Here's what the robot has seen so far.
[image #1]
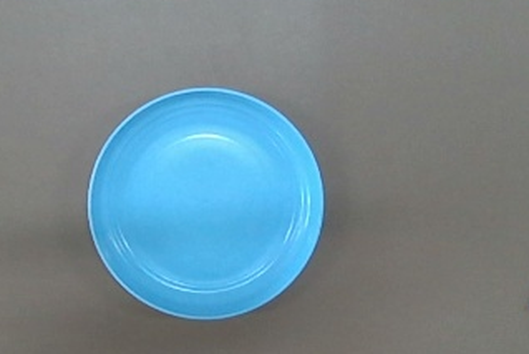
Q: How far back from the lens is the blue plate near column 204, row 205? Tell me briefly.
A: Roughly 55.7 cm from the viewpoint.
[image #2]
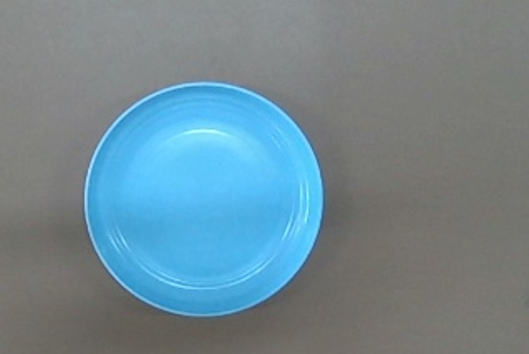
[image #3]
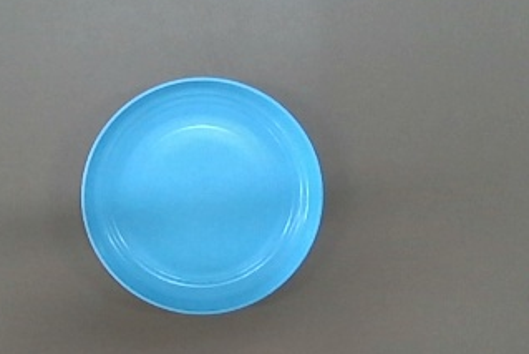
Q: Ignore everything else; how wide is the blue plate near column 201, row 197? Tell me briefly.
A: Close to 19.7 cm.
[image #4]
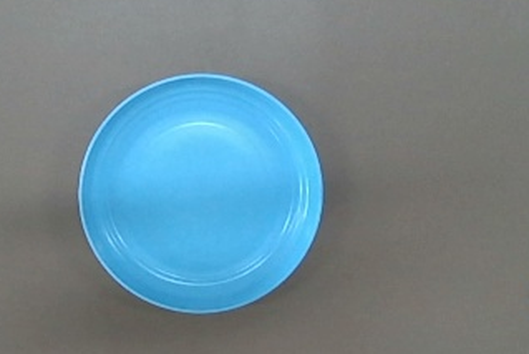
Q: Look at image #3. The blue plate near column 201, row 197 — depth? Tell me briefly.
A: Around 54.3 cm.
